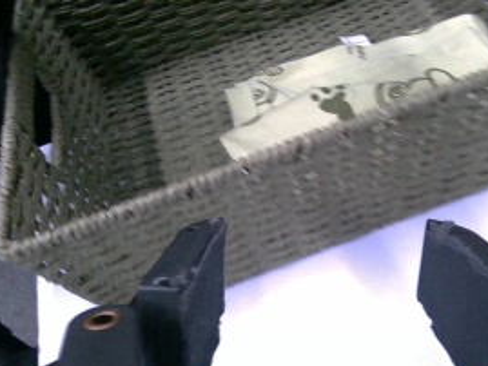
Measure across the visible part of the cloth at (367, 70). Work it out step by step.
True size ≈ 23.1 cm
Opposite edges: (233, 117), (487, 29)
Size in the image = √((487 - 233)² + (117 - 29)²) = 269 px
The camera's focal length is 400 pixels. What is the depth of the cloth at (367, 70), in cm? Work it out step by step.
Distance = focal length · true size / size in the image = 400 · 23.1 / 269 = 34.3 cm
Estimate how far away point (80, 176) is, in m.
0.28
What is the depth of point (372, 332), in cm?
24.8
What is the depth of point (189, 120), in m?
0.36
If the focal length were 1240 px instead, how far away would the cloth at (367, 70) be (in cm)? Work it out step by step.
Distance = focal length · true size / size in the image = 1240 · 23.1 / 269 = 106.5 cm
